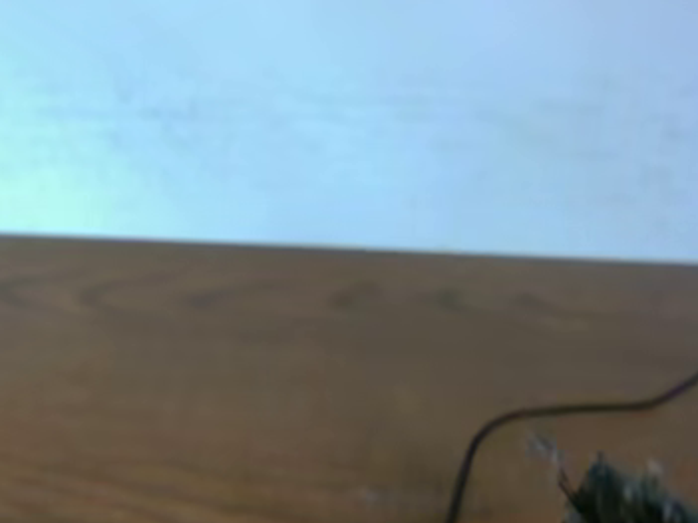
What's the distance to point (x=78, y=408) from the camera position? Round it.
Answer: roughly 46 cm
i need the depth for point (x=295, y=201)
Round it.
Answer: roughly 65 cm
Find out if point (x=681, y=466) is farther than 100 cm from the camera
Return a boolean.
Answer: false
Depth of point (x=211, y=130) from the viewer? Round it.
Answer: roughly 61 cm
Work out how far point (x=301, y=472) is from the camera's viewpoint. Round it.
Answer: roughly 43 cm
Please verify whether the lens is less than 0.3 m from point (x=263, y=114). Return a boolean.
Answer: false
